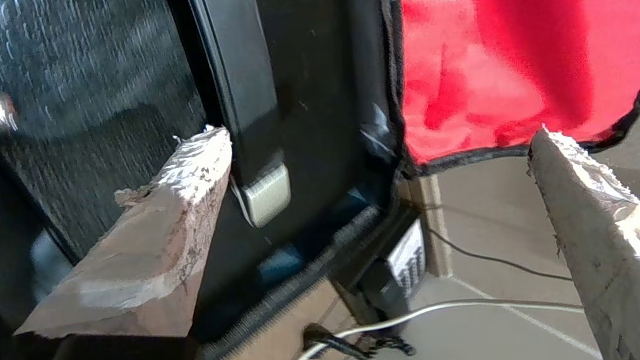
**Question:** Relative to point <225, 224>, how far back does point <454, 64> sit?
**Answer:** 4.4 cm

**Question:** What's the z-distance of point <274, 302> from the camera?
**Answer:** 23.1 cm

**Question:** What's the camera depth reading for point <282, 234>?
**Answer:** 25.2 cm

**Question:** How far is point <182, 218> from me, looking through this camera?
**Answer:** 8.7 cm

